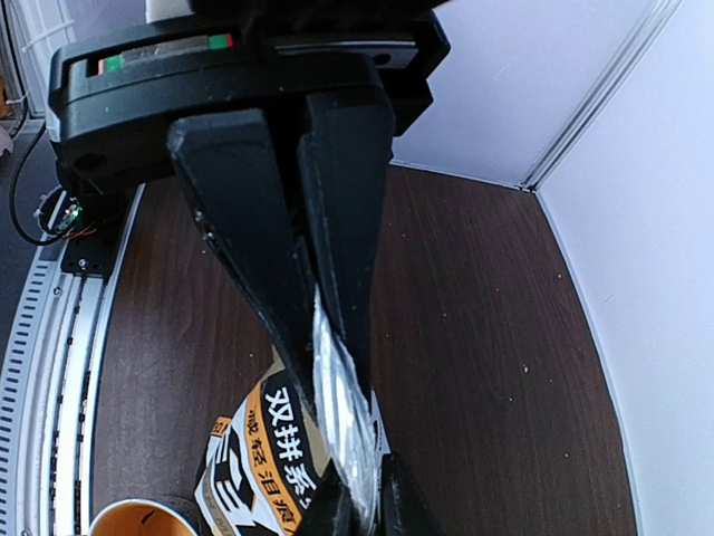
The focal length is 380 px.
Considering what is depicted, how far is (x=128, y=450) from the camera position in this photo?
294 millimetres

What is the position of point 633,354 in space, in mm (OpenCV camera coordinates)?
(439, 144, 495)

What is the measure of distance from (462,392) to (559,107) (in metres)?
0.547

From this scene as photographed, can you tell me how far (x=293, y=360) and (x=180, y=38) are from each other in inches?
3.00

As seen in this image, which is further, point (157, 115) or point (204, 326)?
point (204, 326)

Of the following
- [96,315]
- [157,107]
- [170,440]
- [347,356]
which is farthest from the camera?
[96,315]

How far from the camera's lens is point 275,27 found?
70mm

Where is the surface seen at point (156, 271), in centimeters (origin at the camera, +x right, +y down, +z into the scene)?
(-24.5, 0.8, 40.6)

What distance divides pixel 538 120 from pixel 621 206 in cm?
22.7

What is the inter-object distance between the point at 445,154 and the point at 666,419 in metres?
0.604

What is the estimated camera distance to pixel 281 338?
8.0 cm

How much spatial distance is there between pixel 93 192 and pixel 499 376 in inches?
21.76

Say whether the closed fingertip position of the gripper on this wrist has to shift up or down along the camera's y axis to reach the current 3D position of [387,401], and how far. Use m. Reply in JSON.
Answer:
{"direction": "down", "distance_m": 0.097}

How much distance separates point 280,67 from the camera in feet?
0.230

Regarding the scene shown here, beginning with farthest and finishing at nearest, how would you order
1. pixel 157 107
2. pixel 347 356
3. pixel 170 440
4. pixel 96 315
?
pixel 96 315, pixel 170 440, pixel 347 356, pixel 157 107

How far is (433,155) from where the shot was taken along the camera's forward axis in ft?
2.261

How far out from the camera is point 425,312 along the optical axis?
0.484 meters

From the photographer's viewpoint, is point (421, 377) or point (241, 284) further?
point (421, 377)

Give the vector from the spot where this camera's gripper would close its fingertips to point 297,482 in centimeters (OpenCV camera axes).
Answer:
(-2.3, 1.8, 1.9)

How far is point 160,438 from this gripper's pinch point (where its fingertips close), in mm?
322

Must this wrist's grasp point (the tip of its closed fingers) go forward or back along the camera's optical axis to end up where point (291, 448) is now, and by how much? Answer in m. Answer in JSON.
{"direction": "forward", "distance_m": 0.022}

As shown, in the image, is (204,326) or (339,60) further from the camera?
(204,326)

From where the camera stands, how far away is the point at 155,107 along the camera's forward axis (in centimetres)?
6.0

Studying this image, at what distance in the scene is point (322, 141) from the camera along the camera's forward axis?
2.91 inches

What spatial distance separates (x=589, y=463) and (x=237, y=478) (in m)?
0.512

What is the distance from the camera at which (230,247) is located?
0.072 metres

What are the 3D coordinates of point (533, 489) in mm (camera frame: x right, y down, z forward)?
(215, 281, 386)
